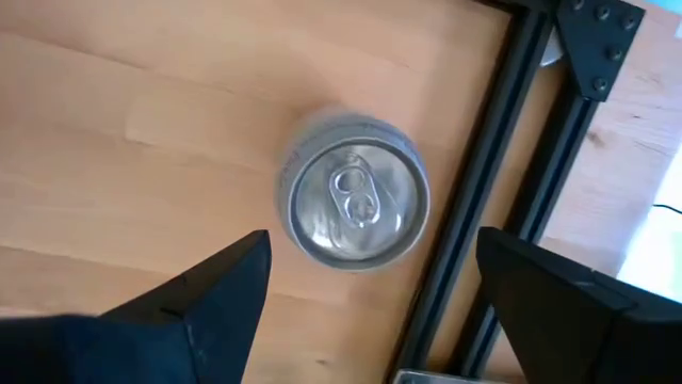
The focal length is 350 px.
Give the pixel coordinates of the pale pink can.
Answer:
(354, 203)

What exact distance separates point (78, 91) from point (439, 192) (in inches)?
9.91

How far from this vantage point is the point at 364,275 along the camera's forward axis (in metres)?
0.272

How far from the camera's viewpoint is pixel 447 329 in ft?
0.934

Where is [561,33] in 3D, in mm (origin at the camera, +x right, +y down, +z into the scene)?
(145, -104, 226)

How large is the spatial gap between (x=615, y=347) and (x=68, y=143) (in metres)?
0.282

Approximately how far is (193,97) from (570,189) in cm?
28.0

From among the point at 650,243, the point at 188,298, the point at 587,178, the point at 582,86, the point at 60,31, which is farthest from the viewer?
the point at 650,243

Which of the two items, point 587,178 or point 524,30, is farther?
point 587,178

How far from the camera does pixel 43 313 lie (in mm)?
249

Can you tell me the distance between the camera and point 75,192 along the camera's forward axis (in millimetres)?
230

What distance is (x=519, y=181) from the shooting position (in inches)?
10.32

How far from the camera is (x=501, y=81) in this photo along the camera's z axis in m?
0.238

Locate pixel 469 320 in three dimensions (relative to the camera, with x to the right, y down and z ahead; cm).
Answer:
(10.6, 10.6, 28.5)

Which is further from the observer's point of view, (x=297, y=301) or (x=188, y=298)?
(x=297, y=301)

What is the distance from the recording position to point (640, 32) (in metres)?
0.238

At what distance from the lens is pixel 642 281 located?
30.0 cm

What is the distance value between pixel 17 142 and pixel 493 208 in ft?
1.076

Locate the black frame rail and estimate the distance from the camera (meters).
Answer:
(485, 181), 0.250 meters
